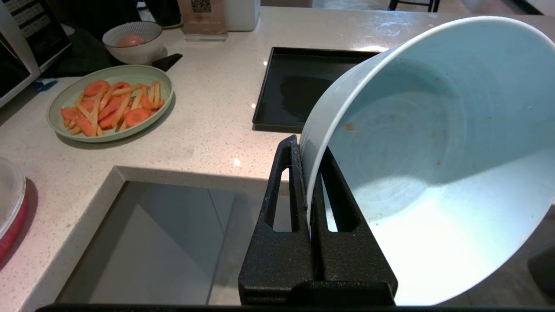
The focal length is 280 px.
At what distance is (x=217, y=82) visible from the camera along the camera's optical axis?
544mm

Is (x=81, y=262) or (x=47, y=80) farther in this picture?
(x=47, y=80)

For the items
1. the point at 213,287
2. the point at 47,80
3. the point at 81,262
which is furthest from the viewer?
the point at 213,287

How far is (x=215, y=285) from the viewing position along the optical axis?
1.074 metres

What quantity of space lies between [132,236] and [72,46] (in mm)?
401

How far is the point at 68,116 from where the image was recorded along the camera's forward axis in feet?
1.480

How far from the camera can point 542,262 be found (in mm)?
1055

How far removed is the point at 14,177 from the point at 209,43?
45.3 cm

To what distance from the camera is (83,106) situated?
0.451 metres

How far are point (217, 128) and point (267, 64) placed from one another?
184 millimetres

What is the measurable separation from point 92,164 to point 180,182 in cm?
12.7

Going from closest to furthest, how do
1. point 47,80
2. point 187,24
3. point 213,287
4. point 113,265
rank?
point 113,265, point 47,80, point 187,24, point 213,287

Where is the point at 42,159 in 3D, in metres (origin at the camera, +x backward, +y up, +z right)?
(-0.418, 0.003, -0.346)

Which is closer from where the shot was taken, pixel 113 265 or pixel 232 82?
pixel 113 265

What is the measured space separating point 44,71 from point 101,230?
1.175 feet

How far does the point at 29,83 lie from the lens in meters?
0.496

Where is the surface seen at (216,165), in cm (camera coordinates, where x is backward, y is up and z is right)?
(-40.9, -0.7, -8.7)

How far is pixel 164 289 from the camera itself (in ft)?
2.078

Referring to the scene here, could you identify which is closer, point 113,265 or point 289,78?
point 113,265

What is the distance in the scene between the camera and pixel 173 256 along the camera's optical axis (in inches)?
26.01

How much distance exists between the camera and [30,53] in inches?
19.05

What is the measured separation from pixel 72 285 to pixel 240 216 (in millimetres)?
897

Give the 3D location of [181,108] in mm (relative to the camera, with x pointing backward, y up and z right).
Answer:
(-492, 90, -165)
